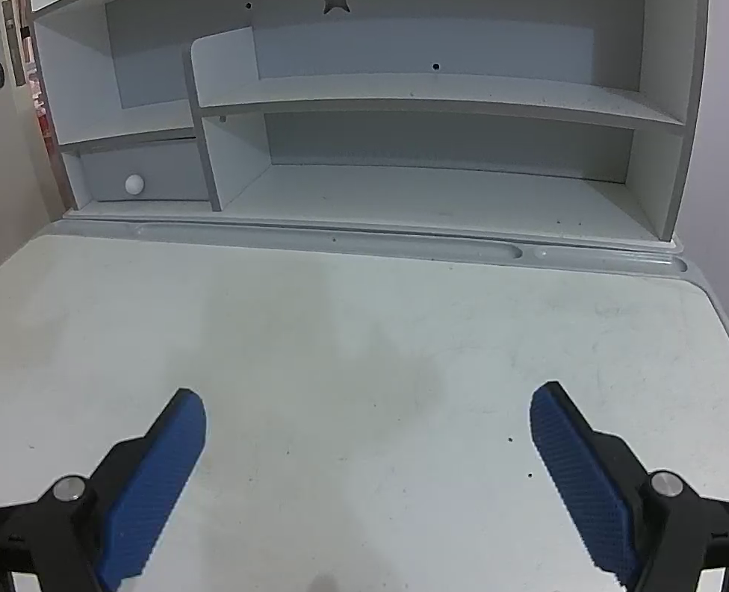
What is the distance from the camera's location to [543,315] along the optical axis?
12.62 inches

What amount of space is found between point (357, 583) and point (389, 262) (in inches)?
10.51

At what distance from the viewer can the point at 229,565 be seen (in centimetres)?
19.0

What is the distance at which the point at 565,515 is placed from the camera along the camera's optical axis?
19.7 cm

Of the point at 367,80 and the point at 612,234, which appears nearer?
the point at 612,234

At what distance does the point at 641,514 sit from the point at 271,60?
591mm

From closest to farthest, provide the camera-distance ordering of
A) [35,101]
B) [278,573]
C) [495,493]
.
[278,573] → [495,493] → [35,101]

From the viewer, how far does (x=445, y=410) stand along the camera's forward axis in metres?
0.262

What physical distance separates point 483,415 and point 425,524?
0.254 feet

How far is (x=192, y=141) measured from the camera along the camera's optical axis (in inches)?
18.40

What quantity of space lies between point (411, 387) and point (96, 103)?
60.7cm

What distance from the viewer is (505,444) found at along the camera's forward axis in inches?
9.37

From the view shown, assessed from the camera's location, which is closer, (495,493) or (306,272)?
(495,493)

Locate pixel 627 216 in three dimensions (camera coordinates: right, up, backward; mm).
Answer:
(284, 83, -433)

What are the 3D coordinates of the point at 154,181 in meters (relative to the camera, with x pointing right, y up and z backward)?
(-0.263, 0.141, -0.517)

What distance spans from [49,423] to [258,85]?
0.423 metres

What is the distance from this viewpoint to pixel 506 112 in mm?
362

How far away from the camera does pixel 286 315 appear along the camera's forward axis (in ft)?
1.129

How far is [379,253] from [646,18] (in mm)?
402

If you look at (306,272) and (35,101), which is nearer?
(306,272)

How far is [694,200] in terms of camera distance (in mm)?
502

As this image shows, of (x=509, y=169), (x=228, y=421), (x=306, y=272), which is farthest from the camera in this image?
(x=509, y=169)

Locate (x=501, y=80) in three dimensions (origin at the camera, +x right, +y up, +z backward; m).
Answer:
(0.149, 0.232, -0.443)
